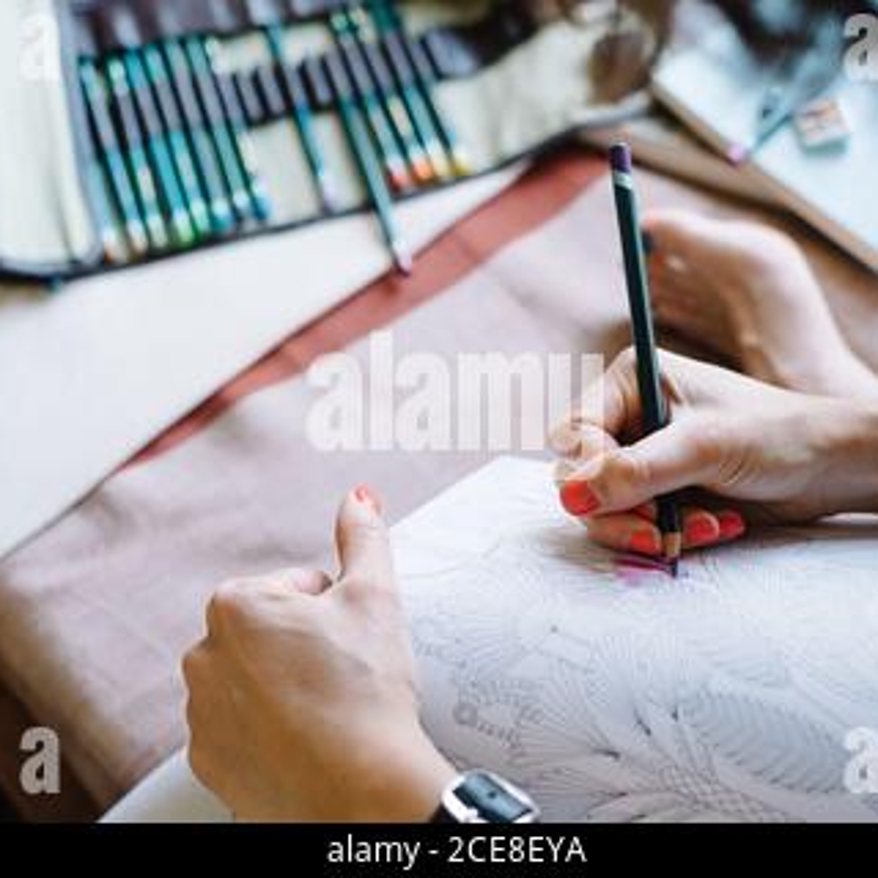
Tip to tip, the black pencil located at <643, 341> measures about 6 inches.
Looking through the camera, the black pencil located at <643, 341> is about 30 inches away.
